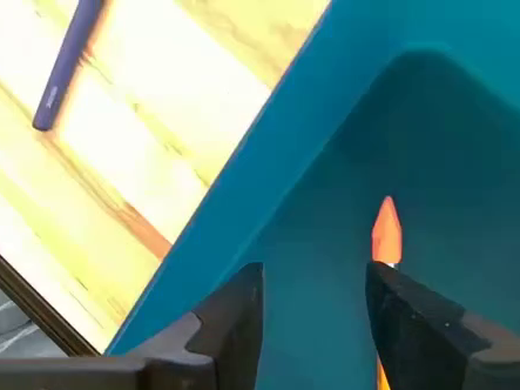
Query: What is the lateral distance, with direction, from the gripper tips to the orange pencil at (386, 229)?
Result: Should be 0.03 m right.
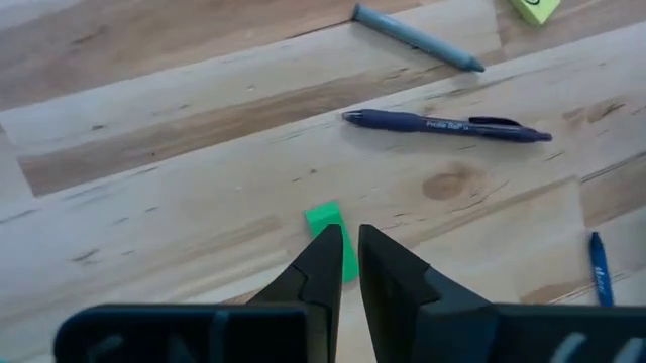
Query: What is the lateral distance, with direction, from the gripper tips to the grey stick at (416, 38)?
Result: Should be 0.04 m right.
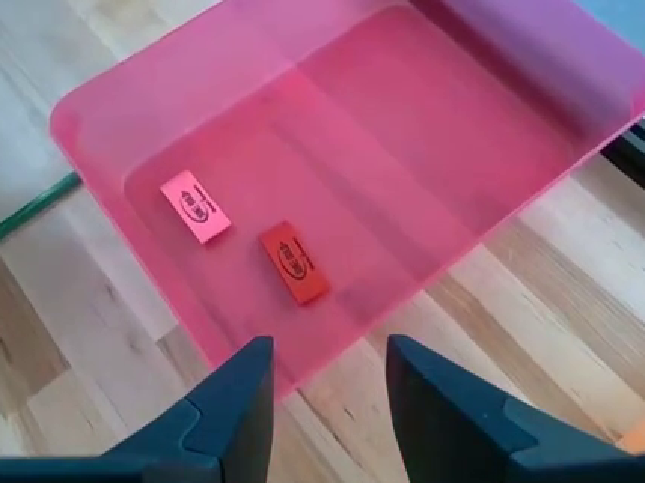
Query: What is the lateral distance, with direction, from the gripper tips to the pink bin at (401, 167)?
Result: Should be 0.06 m right.
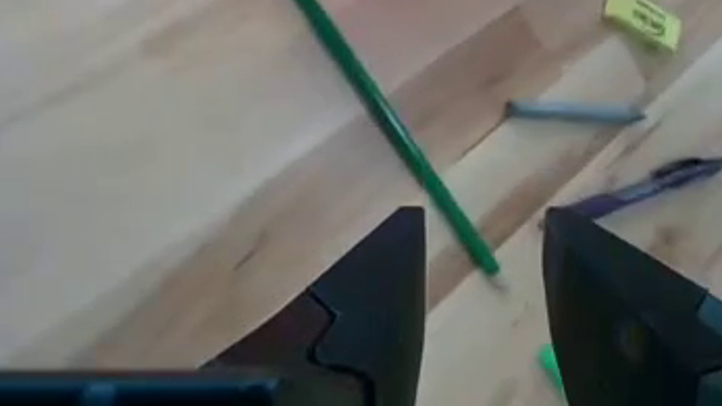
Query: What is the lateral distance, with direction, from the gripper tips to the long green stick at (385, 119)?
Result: Should be 0.03 m left.
